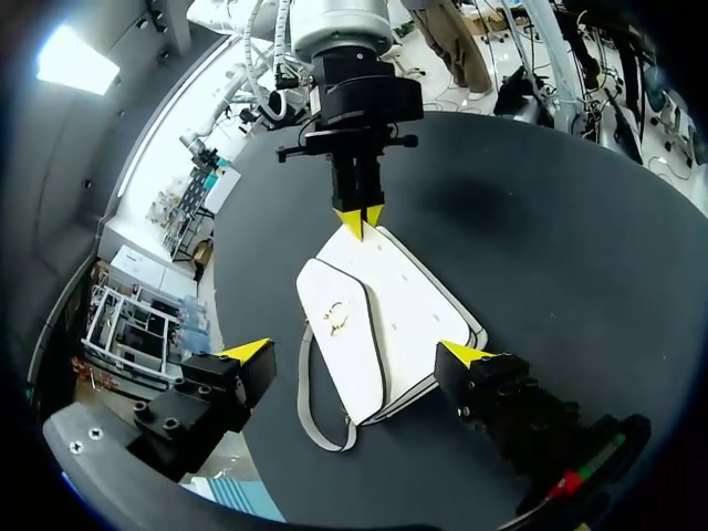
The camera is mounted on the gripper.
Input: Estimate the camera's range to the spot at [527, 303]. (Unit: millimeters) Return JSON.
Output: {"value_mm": 167}
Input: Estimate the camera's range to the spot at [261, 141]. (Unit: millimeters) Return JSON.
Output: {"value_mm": 1475}
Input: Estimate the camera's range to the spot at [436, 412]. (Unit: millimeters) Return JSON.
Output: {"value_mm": 178}
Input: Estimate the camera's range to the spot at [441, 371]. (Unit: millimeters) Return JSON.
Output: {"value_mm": 97}
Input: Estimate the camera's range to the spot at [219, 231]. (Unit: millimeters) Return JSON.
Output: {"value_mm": 1023}
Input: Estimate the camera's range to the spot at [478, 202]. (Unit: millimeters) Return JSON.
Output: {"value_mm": 239}
